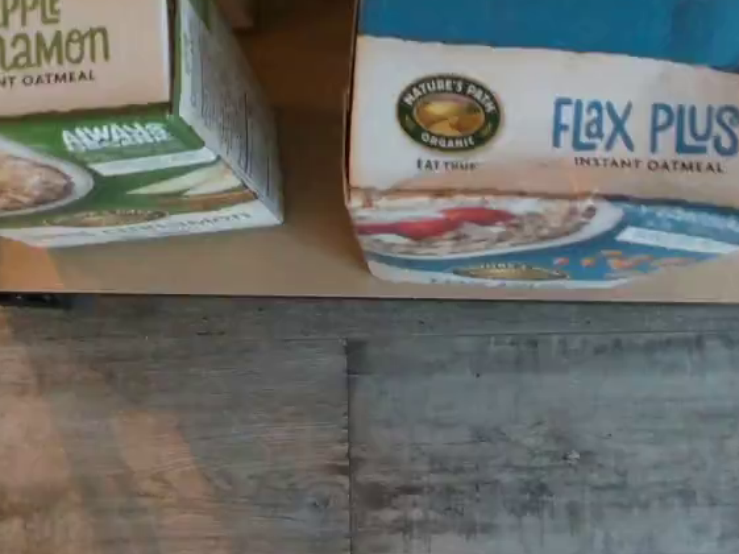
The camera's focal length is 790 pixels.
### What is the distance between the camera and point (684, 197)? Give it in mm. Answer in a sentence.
Looking through the camera, point (684, 197) is about 213 mm away.

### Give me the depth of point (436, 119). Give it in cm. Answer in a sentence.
Along the camera's viewing axis, point (436, 119) is 21.8 cm out.

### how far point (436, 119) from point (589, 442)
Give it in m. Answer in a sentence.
Between point (436, 119) and point (589, 442), the distance is 0.322 m.

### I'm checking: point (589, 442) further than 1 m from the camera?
no

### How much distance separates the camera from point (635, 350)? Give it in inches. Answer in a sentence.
The z-distance from the camera to point (635, 350) is 19.0 in.

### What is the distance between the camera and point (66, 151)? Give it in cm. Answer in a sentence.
Point (66, 151) appears at a camera distance of 23.2 cm.

